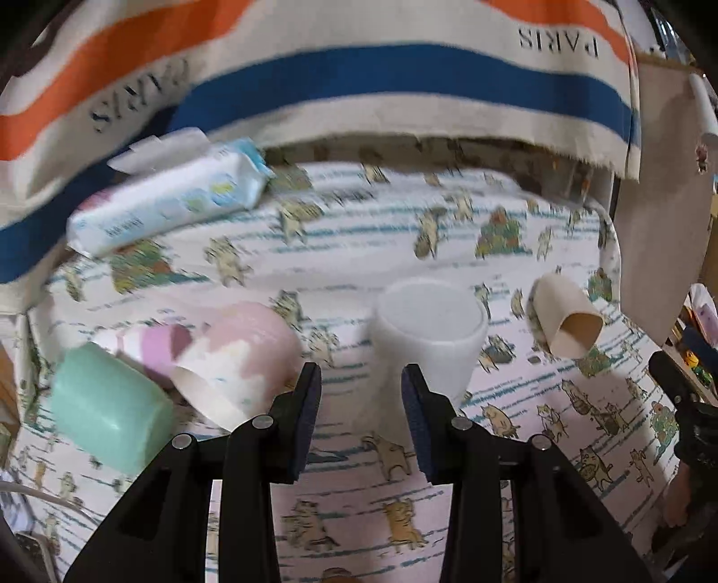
how far away is the surface at (x=356, y=480) from the camera in this shot
1. 25.1 centimetres
2. 52.1 centimetres
3. 36.1 centimetres
4. 17.4 centimetres
Answer: 4
how far away is the surface at (x=269, y=328) from the camera in this shot
1. 21.1 centimetres
2. 10.6 centimetres
Answer: 1
how far away is the surface at (x=253, y=268) from the camera in this shot
1. 37.8 centimetres
2. 24.4 centimetres
Answer: 2
how far away is the surface at (x=303, y=477) from the camera in this shot
1. 17.5 centimetres
2. 39.5 centimetres
3. 26.2 centimetres
4. 59.3 centimetres
Answer: 1
how far away is the surface at (x=485, y=295) from the camera in this shot
1. 70.9 centimetres
2. 102.8 centimetres
3. 33.7 centimetres
4. 48.8 centimetres
Answer: 3
how far away is the surface at (x=177, y=384) from the camera in this shot
1. 8.6 centimetres
2. 5.8 centimetres
3. 19.1 centimetres
4. 12.8 centimetres
Answer: 3
How far off is the surface at (x=273, y=271) from whoever took this picture?
1. 13.4 centimetres
2. 25.1 centimetres
3. 7.1 centimetres
Answer: 2
